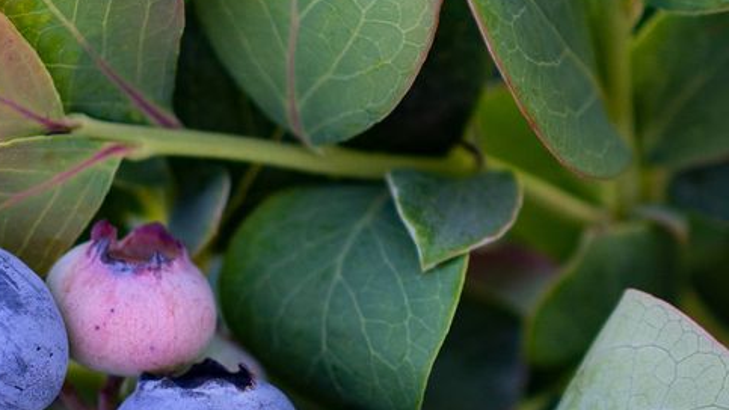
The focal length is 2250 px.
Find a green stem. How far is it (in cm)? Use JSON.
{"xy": [322, 157], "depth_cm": 19.8}
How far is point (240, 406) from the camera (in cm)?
17.6
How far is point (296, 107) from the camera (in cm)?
19.3
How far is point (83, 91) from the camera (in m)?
0.19
